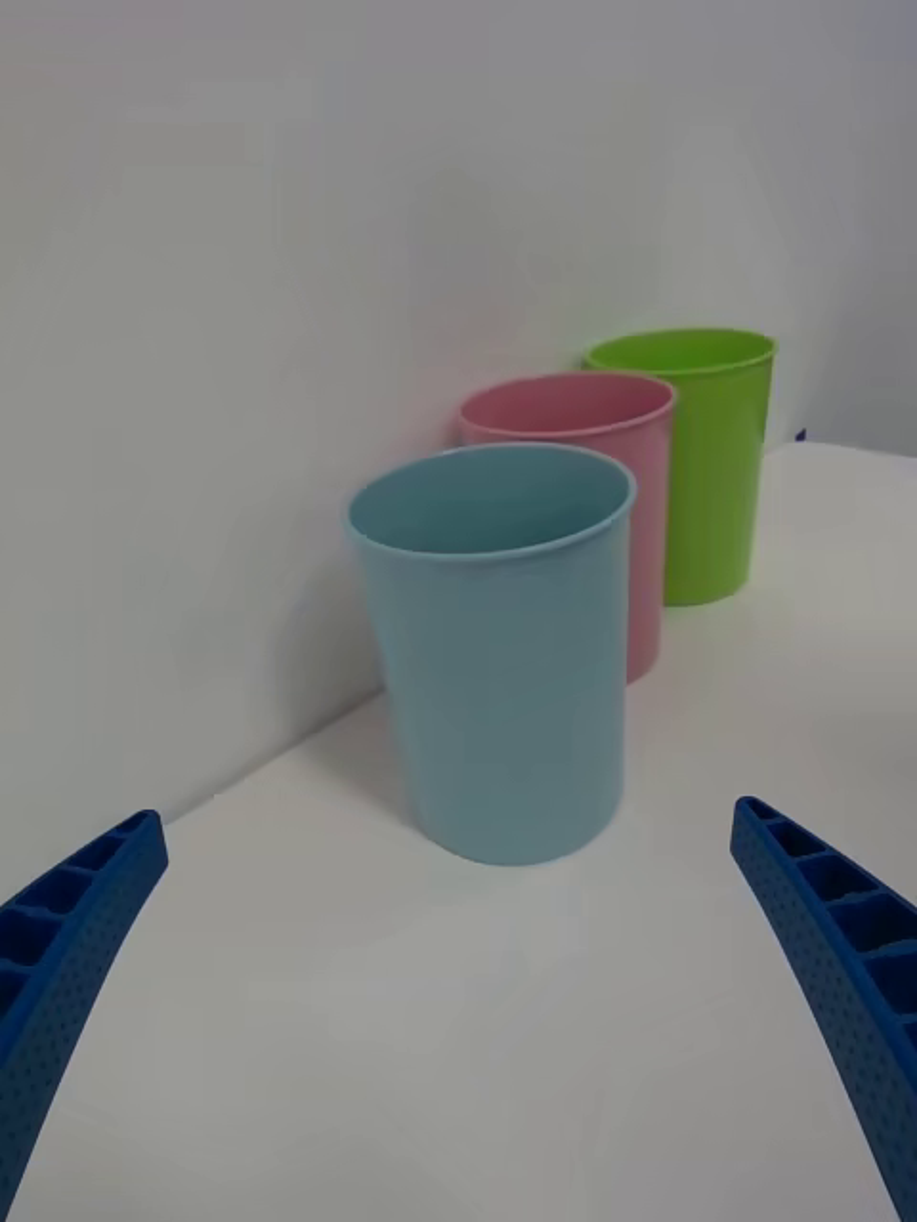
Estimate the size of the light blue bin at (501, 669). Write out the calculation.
True size ≈ 26.9 cm
Edges: (491, 445), (491, 863)
Size in pixels = 863 − 445 = 418 px
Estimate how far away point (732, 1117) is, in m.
0.338
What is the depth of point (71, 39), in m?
0.373
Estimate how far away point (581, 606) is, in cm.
39.2
